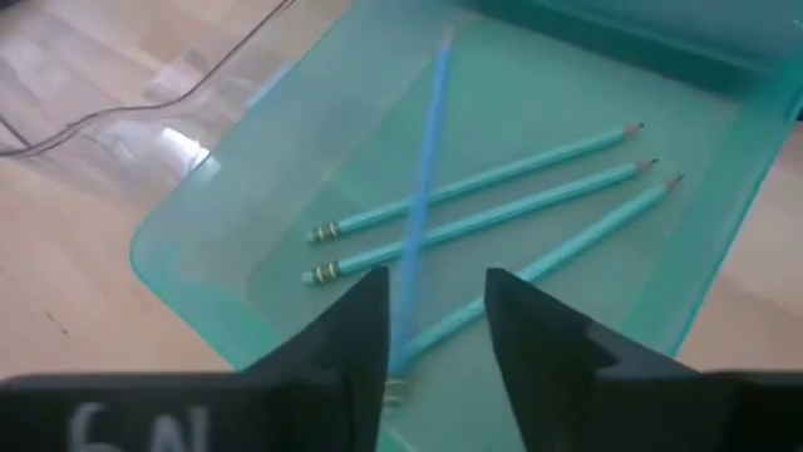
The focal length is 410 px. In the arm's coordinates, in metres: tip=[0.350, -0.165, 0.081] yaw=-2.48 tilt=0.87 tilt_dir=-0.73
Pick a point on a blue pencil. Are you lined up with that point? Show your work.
Blue pencil: pixel (420, 212)
Spot straight below the gripper: (464, 357)
Error right in the picture ≈ -0.018 m
Error up in the picture ≈ 0.078 m
Picture right, in the arm's axes = (cos(yaw), sin(yaw)) = (cos(-2.48), sin(-2.48)) = (-0.789, -0.614)
Picture up, in the arm's axes = (-sin(yaw), cos(yaw)) = (0.614, -0.789)
Move = error right · picture right + error up · picture up = -0.018 · (-0.789, -0.614) + 0.078 · (0.614, -0.789) = (0.062, -0.050) m
Goal = tip + move = (0.350, -0.165) + (0.062, -0.050) = (0.412, -0.215) m
Length of the move = √(0.062² + (-0.050)²) = 0.080 m
Lined up (within 0.02 m)? 0.080 ≥ 0.02, so no
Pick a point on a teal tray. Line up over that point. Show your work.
Teal tray: pixel (201, 283)
Spot straight below the gripper: (464, 357)
Error right in the picture ≈ -0.146 m
Error up in the picture ≈ 0.044 m
Picture right, in the arm's axes = (cos(yaw), sin(yaw)) = (cos(-2.48), sin(-2.48)) = (-0.789, -0.614)
Picture up, in the arm's axes = (-sin(yaw), cos(yaw)) = (0.614, -0.789)
Move = error right · picture right + error up · picture up = -0.146 · (-0.789, -0.614) + 0.044 · (0.614, -0.789) = (0.142, 0.055) m
Goal = tip + move = (0.350, -0.165) + (0.142, 0.055) = (0.492, -0.110) m
Length of the move = √(0.142² + 0.055²) = 0.152 m
Lined up to begin with (within 0.02 m)? 0.152 ≥ 0.02, so no
